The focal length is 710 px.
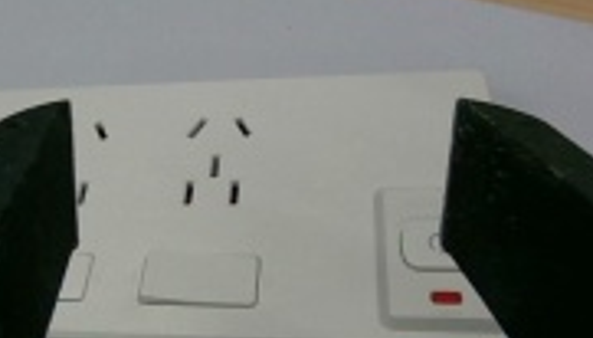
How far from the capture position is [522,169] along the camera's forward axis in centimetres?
9.1

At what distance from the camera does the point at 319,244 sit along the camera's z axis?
18.1 centimetres

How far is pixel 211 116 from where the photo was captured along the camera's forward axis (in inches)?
8.32

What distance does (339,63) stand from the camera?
0.836 feet

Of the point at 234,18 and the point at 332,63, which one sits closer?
the point at 332,63

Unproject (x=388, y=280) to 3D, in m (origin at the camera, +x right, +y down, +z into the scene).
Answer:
(0.021, 0.025, 0.172)

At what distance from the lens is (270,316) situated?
0.171 metres

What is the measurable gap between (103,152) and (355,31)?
0.108 metres

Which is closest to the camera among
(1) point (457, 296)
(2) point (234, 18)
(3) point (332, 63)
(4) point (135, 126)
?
(1) point (457, 296)

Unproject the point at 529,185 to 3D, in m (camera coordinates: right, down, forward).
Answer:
(0.027, 0.002, 0.090)

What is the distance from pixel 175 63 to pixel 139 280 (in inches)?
4.26

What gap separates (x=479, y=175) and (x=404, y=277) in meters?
0.076

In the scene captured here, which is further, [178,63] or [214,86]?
[178,63]

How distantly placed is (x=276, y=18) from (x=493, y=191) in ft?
0.620

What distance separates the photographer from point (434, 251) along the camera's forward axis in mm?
176

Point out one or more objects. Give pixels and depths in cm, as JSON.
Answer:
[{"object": "strip", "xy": [211, 280], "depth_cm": 17.7}]

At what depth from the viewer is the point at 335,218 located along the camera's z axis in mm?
186

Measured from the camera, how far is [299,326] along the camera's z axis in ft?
0.553
